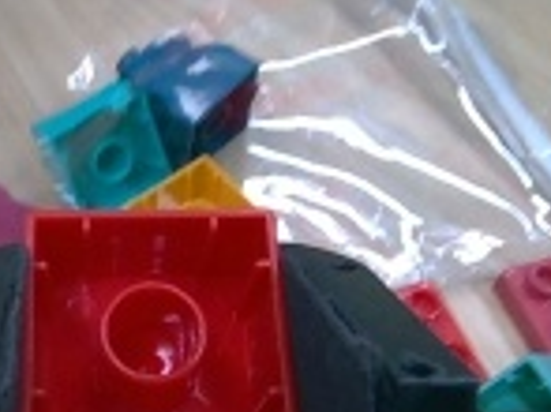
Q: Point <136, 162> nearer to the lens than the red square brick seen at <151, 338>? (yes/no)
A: no
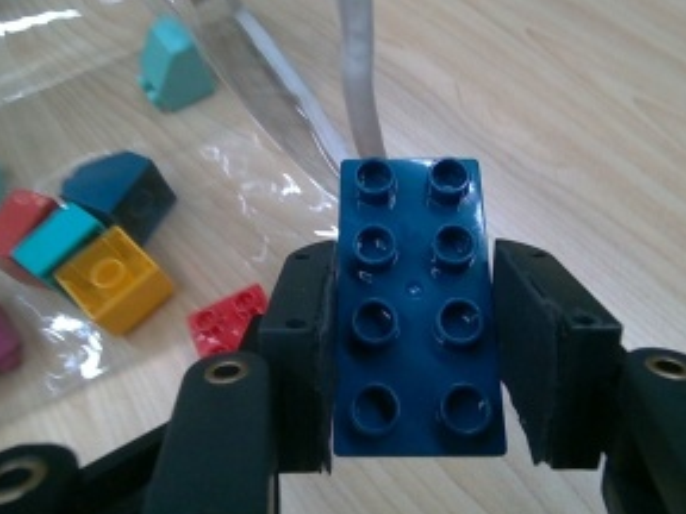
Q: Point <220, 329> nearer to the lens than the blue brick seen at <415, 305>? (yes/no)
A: no
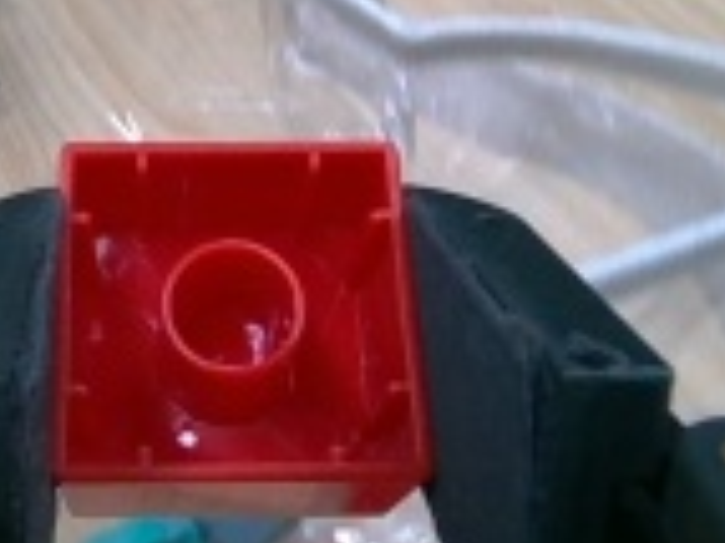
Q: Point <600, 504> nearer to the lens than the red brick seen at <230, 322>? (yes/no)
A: yes
